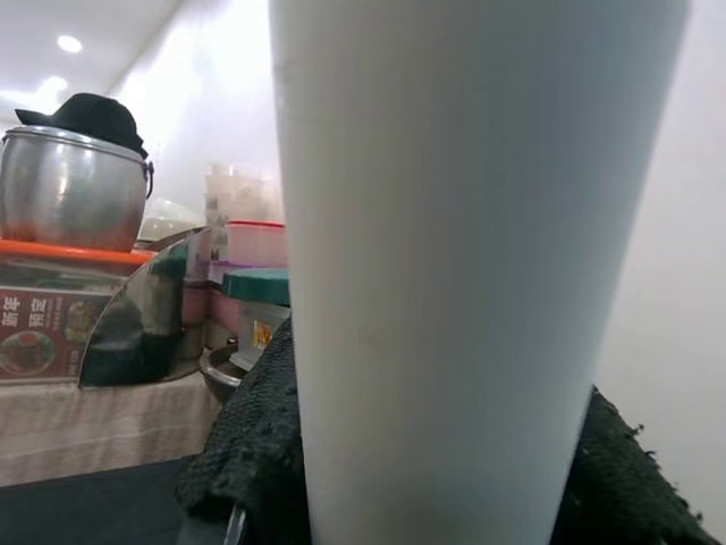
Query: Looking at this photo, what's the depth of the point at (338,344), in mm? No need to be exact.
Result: 61 millimeters
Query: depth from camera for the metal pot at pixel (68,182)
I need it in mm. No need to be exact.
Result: 971 millimeters
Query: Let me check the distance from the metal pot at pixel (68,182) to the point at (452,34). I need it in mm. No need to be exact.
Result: 1141 millimeters
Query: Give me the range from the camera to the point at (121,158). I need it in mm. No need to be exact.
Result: 1046 millimeters
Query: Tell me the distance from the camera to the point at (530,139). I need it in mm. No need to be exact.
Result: 47 millimeters
